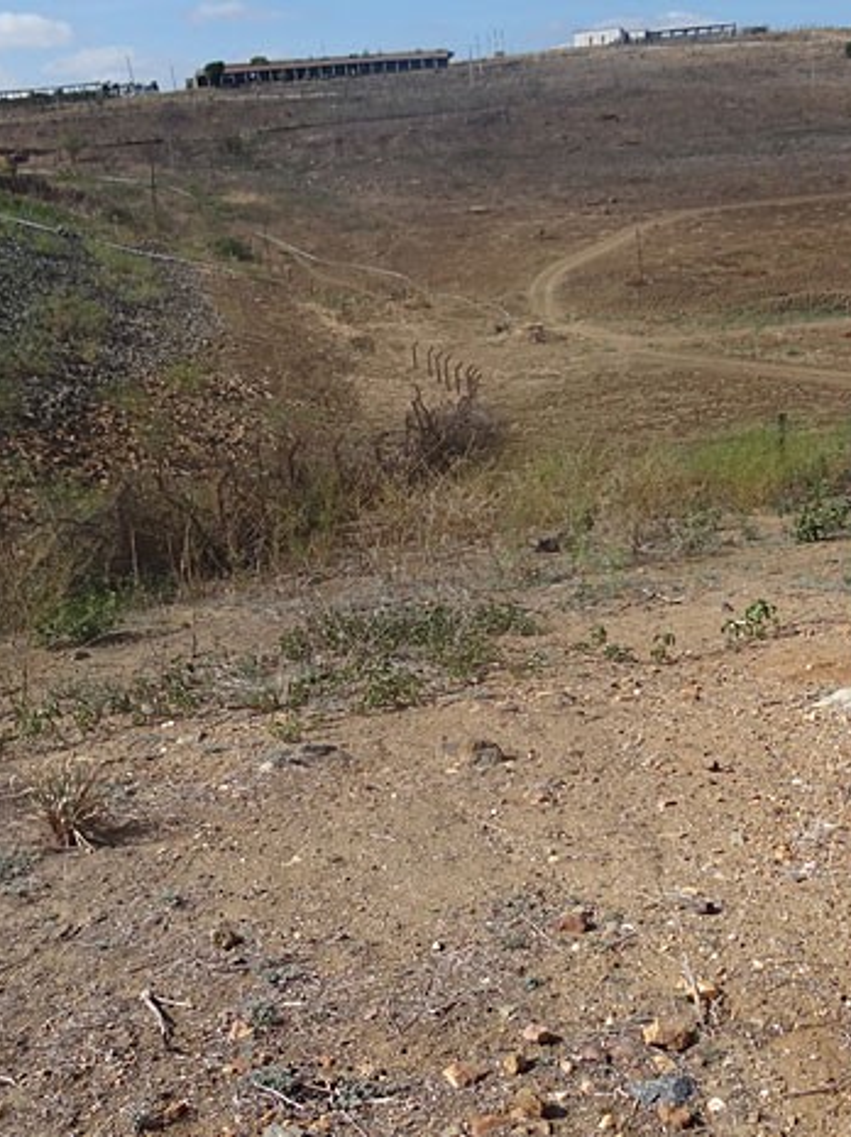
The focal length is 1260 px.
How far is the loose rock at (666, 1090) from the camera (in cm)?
261.5
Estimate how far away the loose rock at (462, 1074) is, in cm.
271.9
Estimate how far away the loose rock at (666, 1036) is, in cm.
277.0
